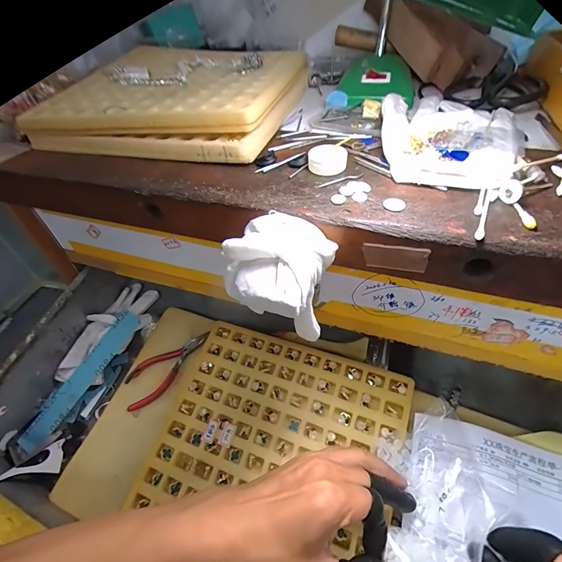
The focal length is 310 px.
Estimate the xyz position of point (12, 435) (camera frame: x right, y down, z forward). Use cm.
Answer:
(-34.7, 20.0, 40.4)

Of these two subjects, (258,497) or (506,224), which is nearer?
(506,224)

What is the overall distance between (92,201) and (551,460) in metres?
0.489

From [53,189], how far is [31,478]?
334mm

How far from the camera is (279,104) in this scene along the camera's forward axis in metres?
0.332

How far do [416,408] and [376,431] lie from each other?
0.054m

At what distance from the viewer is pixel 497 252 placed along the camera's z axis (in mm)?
195

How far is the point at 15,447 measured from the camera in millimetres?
406

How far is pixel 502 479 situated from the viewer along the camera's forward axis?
0.287 m

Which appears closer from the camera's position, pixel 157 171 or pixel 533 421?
pixel 157 171

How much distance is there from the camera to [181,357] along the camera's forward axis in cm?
41.9

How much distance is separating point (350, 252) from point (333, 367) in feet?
0.640

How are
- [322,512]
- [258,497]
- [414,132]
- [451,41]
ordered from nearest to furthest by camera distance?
[322,512]
[258,497]
[414,132]
[451,41]

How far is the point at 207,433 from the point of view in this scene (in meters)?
0.357

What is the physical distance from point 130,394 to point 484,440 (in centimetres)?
40.6

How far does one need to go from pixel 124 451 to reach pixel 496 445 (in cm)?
40.4

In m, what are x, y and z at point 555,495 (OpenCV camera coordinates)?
(0.245, 0.192, 0.280)

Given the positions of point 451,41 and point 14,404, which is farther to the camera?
point 14,404

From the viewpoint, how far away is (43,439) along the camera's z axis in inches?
15.93

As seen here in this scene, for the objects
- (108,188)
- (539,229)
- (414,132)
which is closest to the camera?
(539,229)

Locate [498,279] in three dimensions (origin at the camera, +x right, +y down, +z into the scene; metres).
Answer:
(0.143, -0.001, 0.205)

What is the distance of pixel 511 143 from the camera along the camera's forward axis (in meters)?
0.257

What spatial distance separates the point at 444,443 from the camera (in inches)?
12.35
